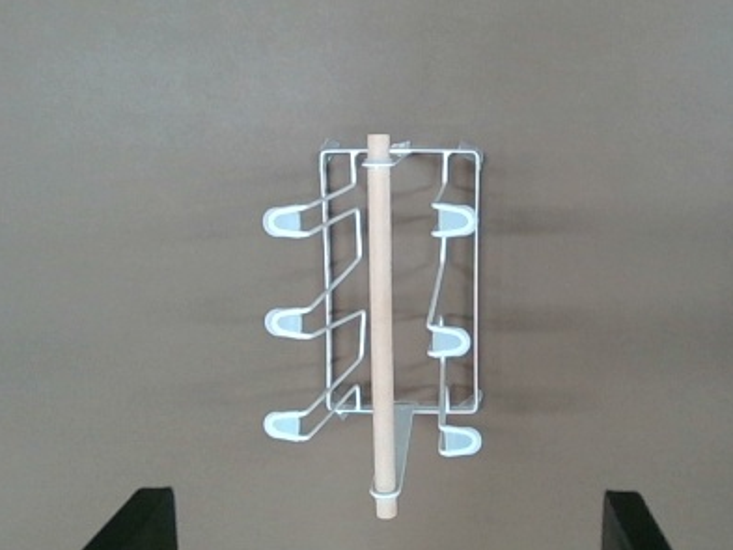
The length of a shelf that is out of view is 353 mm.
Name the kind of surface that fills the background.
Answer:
A plain, smooth brownish-grey surface
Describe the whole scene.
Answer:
A white wire rack with a rectangular frame and several rounded, white-tipped prongs is seen against a plain brownish-grey surface. A light wooden rod runs lengthwise along the middle of the rack. Two dark gripper fingertips show at the bottom left and bottom right of the view.
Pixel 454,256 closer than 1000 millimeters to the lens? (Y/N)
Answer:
Y
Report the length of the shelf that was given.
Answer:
The given length of the shelf is 353 mm.
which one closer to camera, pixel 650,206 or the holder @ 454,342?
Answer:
the holder @ 454,342
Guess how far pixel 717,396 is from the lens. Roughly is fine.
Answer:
610 millimeters
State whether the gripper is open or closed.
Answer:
The gripper is open, with its two fingers spread wide apart.
